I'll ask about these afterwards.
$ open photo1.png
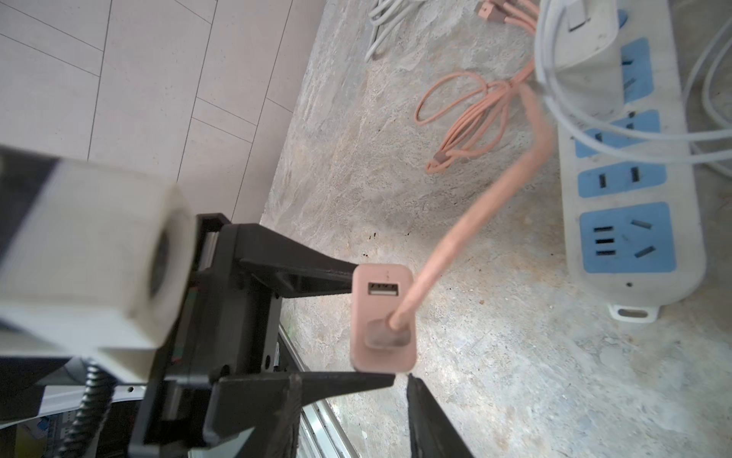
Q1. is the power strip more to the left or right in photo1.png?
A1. right

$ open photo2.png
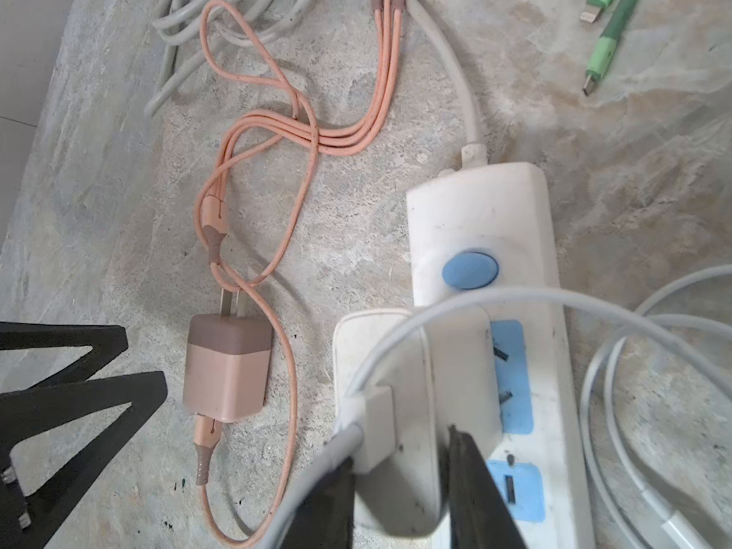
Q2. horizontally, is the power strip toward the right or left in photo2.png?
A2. right

